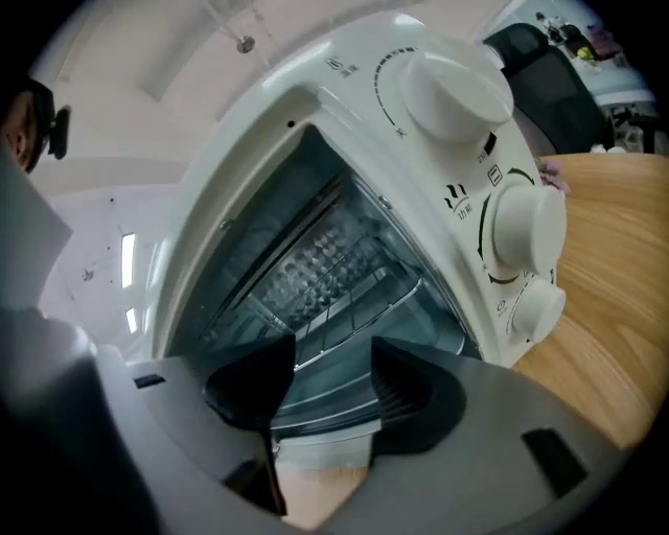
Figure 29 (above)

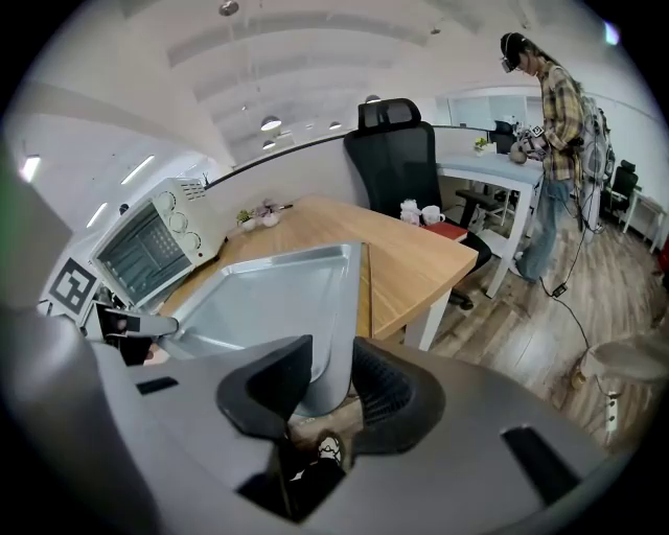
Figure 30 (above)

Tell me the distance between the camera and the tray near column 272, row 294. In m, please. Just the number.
0.207
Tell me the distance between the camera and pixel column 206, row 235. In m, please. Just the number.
0.371
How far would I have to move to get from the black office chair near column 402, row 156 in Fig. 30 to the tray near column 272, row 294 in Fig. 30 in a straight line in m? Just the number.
0.930
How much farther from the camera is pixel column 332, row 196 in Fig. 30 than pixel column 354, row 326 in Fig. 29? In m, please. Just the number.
0.627
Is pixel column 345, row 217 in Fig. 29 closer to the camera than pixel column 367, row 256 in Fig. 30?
No.
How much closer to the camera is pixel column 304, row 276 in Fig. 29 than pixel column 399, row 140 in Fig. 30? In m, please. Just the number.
0.366
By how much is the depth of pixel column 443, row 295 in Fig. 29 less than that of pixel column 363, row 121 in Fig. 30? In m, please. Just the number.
0.570
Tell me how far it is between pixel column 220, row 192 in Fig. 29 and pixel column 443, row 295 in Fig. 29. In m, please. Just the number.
0.121
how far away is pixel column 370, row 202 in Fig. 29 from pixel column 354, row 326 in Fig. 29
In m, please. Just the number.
0.203
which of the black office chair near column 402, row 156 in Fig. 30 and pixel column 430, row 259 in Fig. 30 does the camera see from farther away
black office chair near column 402, row 156 in Fig. 30
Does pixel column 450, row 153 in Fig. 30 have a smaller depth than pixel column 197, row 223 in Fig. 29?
No.
